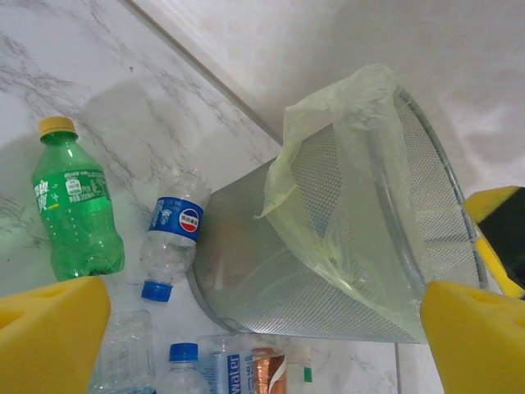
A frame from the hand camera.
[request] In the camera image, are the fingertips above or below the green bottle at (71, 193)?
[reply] The fingertips appear below the green bottle at (71, 193) in the camera image.
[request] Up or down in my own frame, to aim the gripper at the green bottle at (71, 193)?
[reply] It's down.
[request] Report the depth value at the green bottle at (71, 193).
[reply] The depth is 28.1cm.
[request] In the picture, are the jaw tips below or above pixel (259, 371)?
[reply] In the picture, the jaw tips are above pixel (259, 371).
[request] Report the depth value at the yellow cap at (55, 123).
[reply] The depth is 30.5cm.
